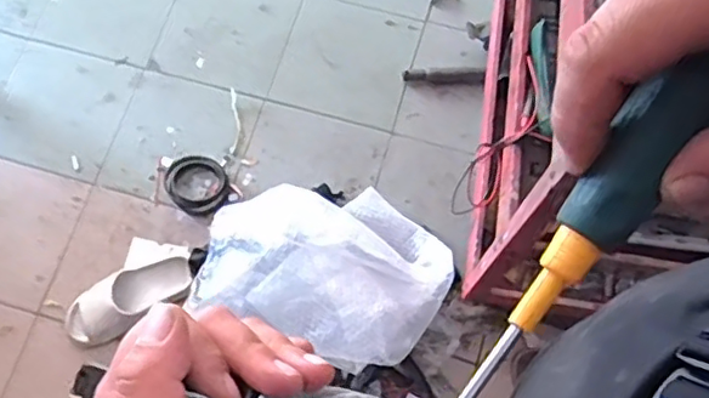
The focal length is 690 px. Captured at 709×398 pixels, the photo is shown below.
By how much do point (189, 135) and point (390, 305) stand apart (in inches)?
24.21

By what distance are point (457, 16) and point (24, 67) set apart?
102.3 cm

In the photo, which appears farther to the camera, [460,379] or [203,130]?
[203,130]

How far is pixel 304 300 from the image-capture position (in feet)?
4.17

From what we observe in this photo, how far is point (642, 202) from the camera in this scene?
0.25m

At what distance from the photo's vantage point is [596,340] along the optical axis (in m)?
0.38

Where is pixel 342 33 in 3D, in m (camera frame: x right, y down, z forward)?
(-0.027, -0.391, 1.639)

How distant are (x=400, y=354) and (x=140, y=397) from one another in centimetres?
109.1

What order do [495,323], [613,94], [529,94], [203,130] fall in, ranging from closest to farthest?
[613,94] < [529,94] < [495,323] < [203,130]

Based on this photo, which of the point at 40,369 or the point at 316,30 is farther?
the point at 316,30

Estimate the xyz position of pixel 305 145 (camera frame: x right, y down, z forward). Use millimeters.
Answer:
(-110, -121, 1559)

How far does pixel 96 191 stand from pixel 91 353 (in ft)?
1.17

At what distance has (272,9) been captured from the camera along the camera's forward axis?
65.65 inches

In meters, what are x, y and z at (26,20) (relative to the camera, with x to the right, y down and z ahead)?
(-0.784, -0.428, 1.657)

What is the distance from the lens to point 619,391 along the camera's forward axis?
31.8 centimetres

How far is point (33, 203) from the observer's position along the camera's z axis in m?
1.52

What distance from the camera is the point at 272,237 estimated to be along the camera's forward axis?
50.91 inches

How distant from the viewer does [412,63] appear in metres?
1.60

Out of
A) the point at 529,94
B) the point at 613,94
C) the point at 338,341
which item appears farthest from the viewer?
the point at 338,341

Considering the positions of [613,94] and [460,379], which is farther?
[460,379]

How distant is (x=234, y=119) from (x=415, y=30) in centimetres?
47.4

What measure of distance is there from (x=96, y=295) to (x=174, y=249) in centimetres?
17.9

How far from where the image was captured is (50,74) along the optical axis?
1.62 m
